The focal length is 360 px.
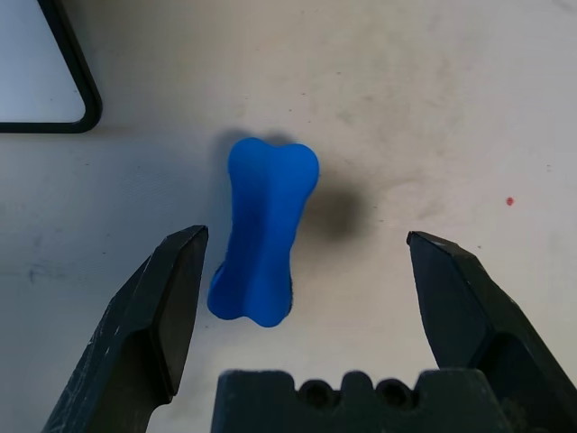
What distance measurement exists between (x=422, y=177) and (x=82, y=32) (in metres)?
0.146

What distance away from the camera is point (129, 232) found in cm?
15.6

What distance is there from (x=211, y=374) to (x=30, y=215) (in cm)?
11.0

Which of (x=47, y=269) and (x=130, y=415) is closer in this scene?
(x=130, y=415)

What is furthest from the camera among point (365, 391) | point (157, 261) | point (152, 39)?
point (152, 39)

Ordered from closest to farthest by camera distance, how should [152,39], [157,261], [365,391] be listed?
[365,391], [157,261], [152,39]

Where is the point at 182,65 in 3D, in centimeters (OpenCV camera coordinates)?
(-4.0, -6.0, 14.1)

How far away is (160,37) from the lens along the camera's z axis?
0.137 metres

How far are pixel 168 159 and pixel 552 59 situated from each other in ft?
0.527

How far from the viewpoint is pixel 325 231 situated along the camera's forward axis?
155 mm

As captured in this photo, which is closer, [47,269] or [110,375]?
[110,375]

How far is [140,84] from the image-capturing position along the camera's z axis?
0.468ft

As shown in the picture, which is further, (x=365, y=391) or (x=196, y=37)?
(x=196, y=37)

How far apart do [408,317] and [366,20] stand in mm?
126

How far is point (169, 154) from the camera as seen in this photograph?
0.492 feet

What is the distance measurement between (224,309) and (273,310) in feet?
0.065

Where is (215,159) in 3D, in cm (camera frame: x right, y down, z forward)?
(-2.8, -2.4, 15.0)

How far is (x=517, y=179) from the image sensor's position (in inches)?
5.87

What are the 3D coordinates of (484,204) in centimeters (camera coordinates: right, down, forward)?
(8.6, -0.5, 15.2)

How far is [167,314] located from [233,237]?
5.9 cm

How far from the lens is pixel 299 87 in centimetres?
14.3

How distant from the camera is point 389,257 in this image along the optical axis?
15.6cm

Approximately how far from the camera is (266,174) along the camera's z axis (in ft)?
0.437
